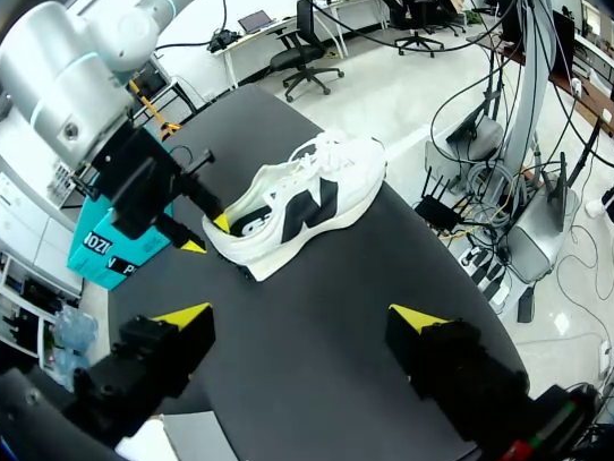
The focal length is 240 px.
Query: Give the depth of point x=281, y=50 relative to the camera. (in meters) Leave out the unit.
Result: 2.679
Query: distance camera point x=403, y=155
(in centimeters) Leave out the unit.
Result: 134.9
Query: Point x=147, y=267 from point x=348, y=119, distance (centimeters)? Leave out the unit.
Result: 171.5
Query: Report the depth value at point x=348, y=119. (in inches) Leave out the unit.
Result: 67.1
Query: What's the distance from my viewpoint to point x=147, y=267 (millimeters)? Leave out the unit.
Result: 460
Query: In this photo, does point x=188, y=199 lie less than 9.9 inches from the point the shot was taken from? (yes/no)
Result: no
